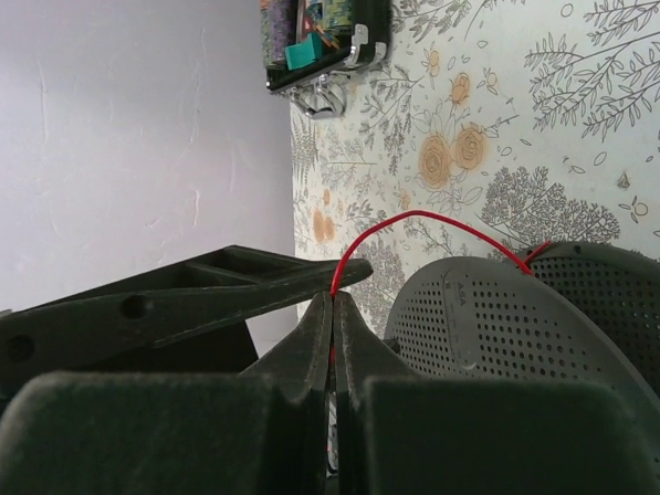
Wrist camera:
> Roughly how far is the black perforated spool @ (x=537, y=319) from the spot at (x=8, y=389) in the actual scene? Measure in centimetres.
17.1 cm
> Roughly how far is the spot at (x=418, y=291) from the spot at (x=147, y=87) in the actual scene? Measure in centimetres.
54.9 cm
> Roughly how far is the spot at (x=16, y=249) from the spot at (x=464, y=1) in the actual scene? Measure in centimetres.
64.2 cm
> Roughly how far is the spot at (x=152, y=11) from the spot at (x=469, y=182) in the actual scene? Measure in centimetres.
53.2 cm
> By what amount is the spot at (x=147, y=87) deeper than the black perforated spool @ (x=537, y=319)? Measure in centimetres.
45.8 cm
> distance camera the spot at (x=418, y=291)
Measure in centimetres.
22.9 cm
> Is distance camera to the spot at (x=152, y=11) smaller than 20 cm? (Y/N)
N
